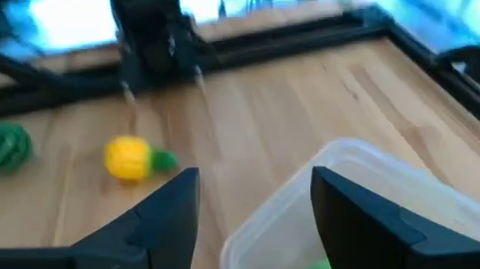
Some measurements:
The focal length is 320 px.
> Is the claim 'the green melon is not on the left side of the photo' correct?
No
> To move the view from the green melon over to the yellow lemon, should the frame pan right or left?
Right
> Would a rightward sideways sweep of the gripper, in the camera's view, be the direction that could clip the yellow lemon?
No
